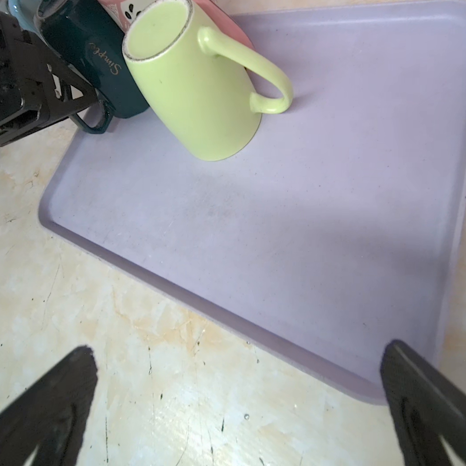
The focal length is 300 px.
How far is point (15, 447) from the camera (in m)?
0.064
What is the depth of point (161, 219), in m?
0.275
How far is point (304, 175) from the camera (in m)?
0.235
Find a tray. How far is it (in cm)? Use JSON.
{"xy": [301, 238], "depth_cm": 21.8}
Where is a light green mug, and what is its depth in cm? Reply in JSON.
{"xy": [186, 62], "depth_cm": 20.1}
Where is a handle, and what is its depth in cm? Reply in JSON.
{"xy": [215, 44], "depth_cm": 19.9}
